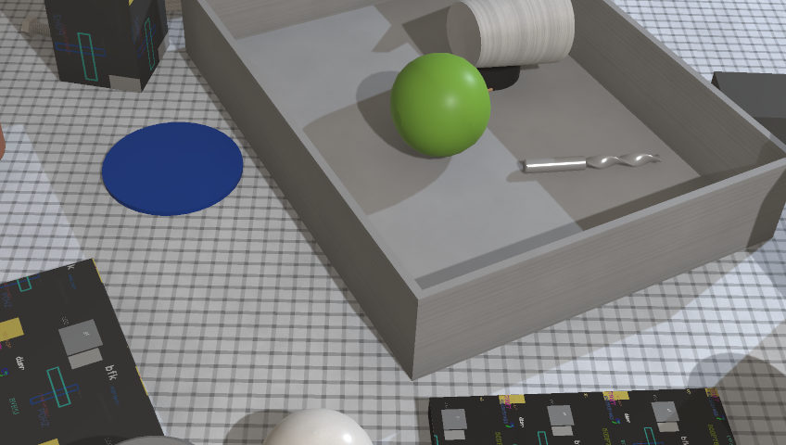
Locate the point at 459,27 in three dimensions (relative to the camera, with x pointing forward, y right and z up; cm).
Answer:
(89.7, 5.2, 15.4)

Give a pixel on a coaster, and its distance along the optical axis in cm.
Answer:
[172, 169], 84.9 cm

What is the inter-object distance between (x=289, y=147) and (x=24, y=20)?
1.046 feet

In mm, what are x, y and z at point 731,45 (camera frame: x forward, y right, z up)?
(1007, 301, 157)

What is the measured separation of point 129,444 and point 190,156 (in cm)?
35.8

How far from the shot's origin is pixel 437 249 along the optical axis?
0.799 metres

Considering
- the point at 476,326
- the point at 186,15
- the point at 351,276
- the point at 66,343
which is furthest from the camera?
the point at 186,15

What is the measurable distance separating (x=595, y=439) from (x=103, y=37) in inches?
19.48

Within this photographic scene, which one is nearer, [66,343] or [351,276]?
[66,343]

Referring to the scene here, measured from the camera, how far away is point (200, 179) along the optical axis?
842mm

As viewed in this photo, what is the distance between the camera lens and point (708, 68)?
0.981m

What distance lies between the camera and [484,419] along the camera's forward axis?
675 mm

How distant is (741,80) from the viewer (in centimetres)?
87.2

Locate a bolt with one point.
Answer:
(34, 27)

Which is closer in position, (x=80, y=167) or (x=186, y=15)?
(x=80, y=167)

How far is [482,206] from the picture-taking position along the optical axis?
834mm

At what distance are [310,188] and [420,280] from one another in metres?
0.098

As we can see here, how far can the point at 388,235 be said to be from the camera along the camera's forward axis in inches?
31.81

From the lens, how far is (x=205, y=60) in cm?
92.2
